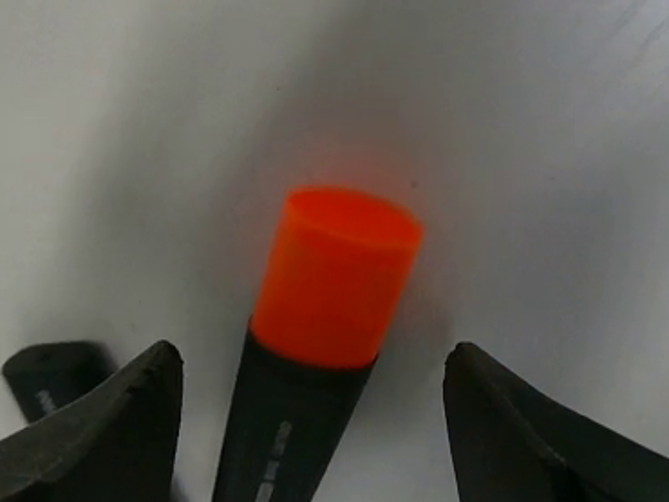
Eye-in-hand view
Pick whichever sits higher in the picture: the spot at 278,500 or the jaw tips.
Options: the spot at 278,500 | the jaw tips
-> the jaw tips
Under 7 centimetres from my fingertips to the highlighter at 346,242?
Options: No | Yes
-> Yes
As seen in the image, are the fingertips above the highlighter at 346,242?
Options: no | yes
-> no
